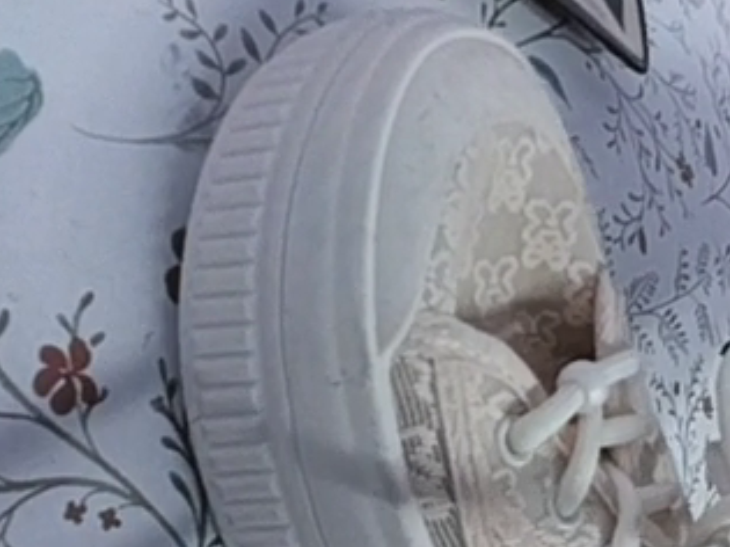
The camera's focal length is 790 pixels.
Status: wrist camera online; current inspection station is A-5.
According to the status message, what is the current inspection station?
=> A-5
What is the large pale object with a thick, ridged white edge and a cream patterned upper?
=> A lace-up shoe
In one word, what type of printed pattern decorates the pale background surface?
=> Floral
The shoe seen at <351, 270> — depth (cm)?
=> The camera sees the shoe seen at <351, 270> at a depth of 12.2 cm.
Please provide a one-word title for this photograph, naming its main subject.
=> Sneaker
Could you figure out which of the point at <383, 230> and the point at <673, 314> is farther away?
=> For the point at <383, 230> versus the point at <673, 314>, the deeper object is the point at <673, 314>.
